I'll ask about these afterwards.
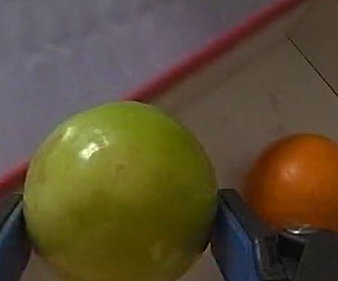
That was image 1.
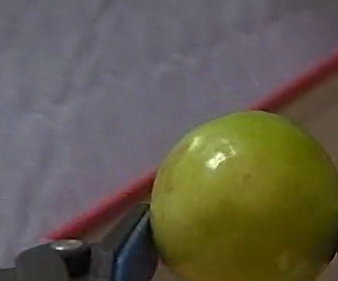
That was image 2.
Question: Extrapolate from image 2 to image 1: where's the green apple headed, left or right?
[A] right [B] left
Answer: B

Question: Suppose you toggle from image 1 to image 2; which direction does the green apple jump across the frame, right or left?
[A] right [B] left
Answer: A

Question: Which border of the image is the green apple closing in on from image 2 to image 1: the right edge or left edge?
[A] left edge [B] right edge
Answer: A

